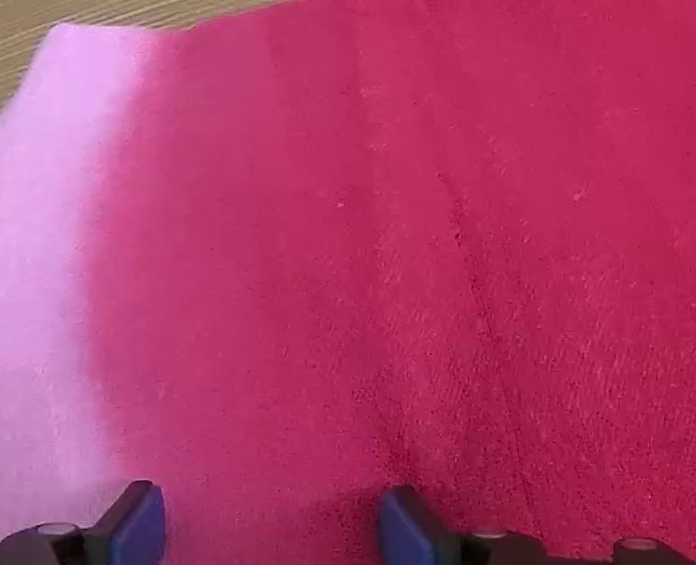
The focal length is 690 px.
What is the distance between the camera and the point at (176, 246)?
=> 23.0 centimetres.
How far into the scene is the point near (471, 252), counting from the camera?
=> 21.1 centimetres.
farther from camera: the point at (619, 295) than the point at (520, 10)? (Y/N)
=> N.
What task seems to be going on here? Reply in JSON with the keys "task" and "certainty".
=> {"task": "handling a piece of cloth, perhaps to grasp, fold or spread it", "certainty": "low"}
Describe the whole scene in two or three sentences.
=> A soft-looking, deep pink fabric fills most of the view, with a pale pink or lilac band along its left side. A bit of wood-grain surface shows in the top left corner. Two dark gripper fingers with blue inner pads reach in from the bottom edge.
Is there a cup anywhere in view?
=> No, there is no cup in view.
